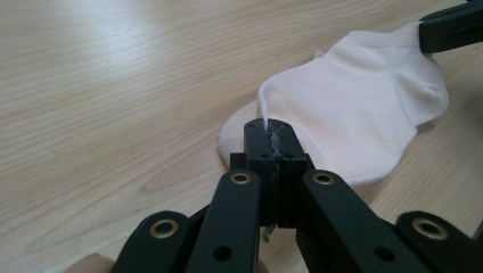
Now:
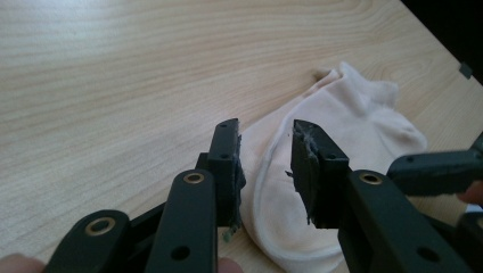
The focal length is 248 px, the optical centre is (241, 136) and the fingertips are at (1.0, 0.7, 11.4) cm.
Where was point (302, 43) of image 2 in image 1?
[302, 37]
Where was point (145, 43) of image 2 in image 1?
[160, 60]
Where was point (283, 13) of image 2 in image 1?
[281, 14]
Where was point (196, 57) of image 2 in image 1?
[201, 64]
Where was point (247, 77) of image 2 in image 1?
[246, 73]
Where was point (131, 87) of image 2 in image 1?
[150, 92]
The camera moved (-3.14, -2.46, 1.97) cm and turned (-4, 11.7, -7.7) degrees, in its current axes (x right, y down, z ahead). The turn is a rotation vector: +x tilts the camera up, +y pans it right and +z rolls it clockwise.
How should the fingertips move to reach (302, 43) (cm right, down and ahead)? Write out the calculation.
Same point in image 1: (302, 37)
Lens distortion: small
Corrected for the turn = (302, 37) rotated by (4, -11.7, 7.7) degrees = (265, 26)
Shift in x = 265 − 302 = -37 px
Pixels from centre = 265 − 241 = 24 px
Depth = (focal length × move right − pixels from centre × move ahead) / shift = (248 × (-3.14) − 24 × 1.97) / (-37) = (-778.72 − 47.28) / (-37) = -826 / (-37) = 22.3 cm
Right of the camera = (x − centre x) × depth / focal length = (302 − 241) × 22.3 / 248 = 5.5 cm
Down from the camera = (y − centre y) × depth / focal length = (43 − 136) × 22.3 / 248 = -8.4 cm
Offset = (right, down, depth) − fingertips = (5.5, -8.4, 22.3) − (1.0, 0.7, 11.4) = (4.5, -9.1, 10.9) cm
If I closed now, would that point be between the fingertips? no
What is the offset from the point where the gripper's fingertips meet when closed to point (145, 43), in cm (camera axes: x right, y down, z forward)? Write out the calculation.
Same point in image 1: (160, 60)
Lens distortion: small
Corrected for the turn = (160, 60) rotated by (4, -11.7, 7.7) degrees = (110, 17)
Shift in x = 110 − 145 = -35 px
Pixels from centre = 110 − 241 = -131 px
Depth = (focal length × move right − pixels from centre × move ahead) / shift = (248 × (-3.14) − (-131) × 1.97) / (-35) = (-778.72 − (-258.07)) / (-35) = -520.65 / (-35) = 14.9 cm
Right of the camera = (x − centre x) × depth / focal length = (145 − 241) × 14.9 / 248 = -5.8 cm
Down from the camera = (y − centre y) × depth / focal length = (43 − 136) × 14.9 / 248 = -5.6 cm
Offset = (right, down, depth) − fingertips = (-5.8, -5.6, 14.9) − (1.0, 0.7, 11.4) = (-6.8, -6.3, 3.5) cm
If I closed now, would that point be between the fingertips? no
